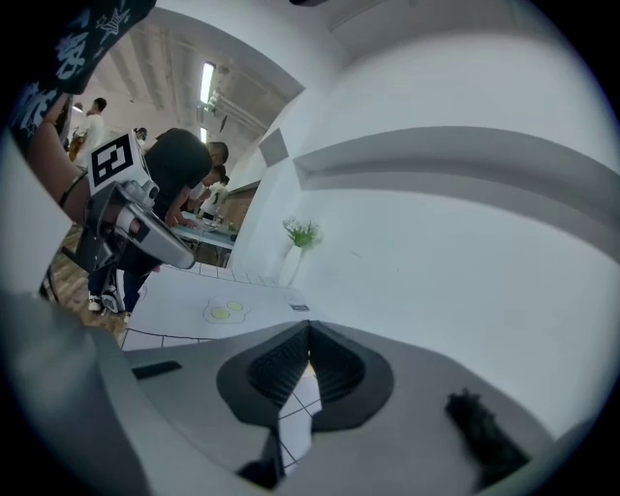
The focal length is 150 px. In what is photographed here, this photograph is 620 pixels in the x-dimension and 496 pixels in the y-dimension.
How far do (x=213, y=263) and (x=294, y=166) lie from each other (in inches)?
93.73

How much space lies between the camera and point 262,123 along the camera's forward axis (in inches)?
90.22

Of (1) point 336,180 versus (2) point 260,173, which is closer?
(1) point 336,180

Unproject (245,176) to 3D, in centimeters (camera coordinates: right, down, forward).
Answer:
(-106.8, -115.4, 213.2)

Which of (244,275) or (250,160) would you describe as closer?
(244,275)

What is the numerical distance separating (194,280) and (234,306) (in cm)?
17.2

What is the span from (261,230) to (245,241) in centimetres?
15.2

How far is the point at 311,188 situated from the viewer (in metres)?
0.91

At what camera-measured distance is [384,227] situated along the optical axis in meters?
0.51

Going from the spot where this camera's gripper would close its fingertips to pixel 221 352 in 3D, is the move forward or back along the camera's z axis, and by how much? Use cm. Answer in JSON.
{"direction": "back", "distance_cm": 5.2}

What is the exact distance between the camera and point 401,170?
495mm

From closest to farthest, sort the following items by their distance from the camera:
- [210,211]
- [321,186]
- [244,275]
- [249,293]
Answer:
[249,293] < [244,275] < [321,186] < [210,211]

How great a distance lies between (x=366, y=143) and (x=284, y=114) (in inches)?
30.50

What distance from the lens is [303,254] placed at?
78.4cm

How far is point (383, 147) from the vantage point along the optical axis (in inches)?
19.02

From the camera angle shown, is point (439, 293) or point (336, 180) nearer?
point (439, 293)

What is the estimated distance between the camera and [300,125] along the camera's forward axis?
83.6 centimetres

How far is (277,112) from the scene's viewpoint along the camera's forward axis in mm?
2252

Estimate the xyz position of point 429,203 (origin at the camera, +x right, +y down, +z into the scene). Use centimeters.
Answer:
(39.7, -14.6, 40.0)

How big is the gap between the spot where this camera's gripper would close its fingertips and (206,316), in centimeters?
32.8

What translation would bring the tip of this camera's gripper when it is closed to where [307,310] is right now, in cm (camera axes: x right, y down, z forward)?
(-0.7, 20.2, 45.6)

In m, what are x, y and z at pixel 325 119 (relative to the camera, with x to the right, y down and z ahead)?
(0.090, -0.824, 0.762)

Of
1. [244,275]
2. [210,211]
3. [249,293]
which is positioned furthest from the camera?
[210,211]

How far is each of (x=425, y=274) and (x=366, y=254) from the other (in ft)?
0.71

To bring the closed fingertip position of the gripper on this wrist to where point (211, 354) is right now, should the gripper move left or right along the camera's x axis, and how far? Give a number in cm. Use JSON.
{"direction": "left", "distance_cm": 3.9}

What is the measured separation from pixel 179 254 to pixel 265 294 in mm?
444

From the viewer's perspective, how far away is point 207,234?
1.11 metres
